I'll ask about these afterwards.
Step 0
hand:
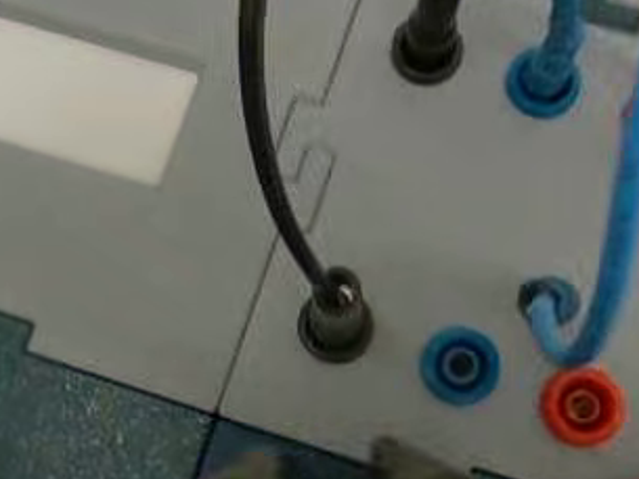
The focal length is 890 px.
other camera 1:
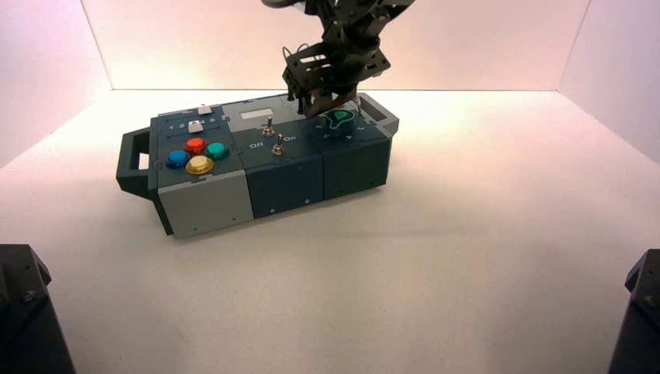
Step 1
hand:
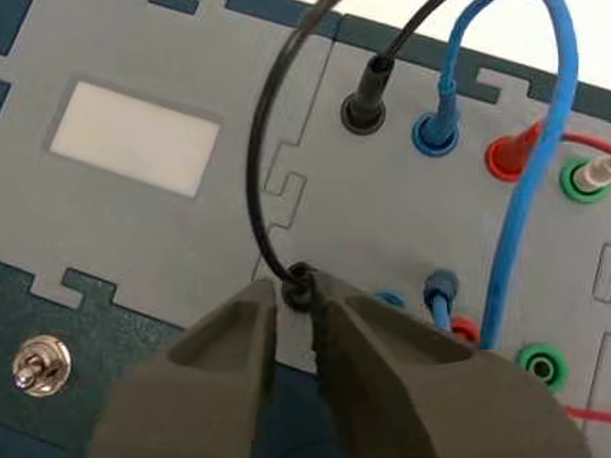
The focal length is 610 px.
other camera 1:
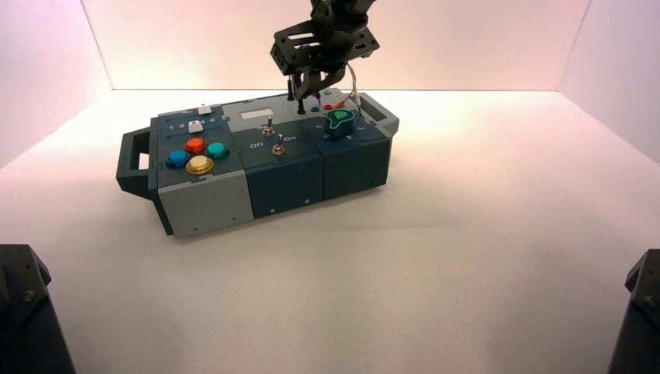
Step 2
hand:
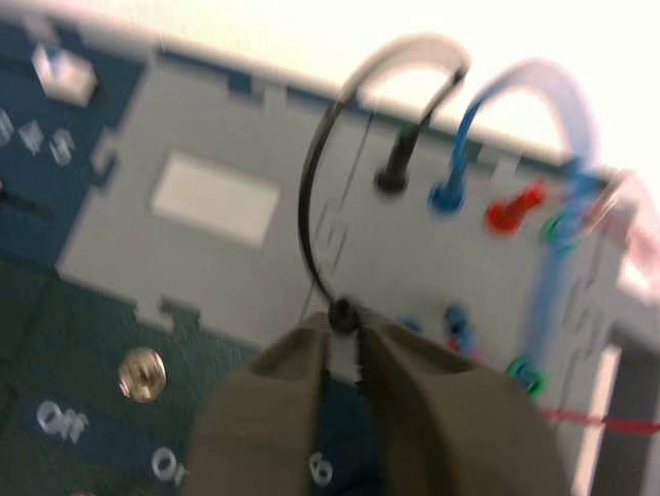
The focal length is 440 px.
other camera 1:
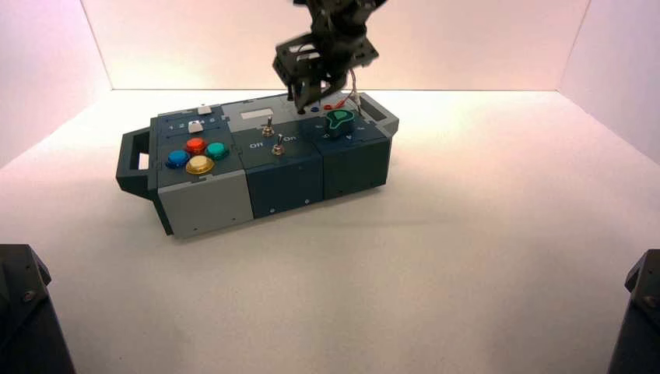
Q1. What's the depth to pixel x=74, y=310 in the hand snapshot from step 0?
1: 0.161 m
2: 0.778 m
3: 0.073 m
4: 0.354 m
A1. 1: 0.161 m

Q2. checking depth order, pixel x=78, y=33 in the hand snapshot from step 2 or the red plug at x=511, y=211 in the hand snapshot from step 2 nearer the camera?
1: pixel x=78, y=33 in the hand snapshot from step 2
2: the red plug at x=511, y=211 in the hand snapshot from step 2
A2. 2: the red plug at x=511, y=211 in the hand snapshot from step 2

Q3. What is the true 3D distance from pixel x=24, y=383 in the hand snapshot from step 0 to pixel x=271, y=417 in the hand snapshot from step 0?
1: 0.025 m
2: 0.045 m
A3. 2: 0.045 m

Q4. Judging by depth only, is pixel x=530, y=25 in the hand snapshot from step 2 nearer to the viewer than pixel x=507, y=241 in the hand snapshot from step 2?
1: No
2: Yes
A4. 1: No

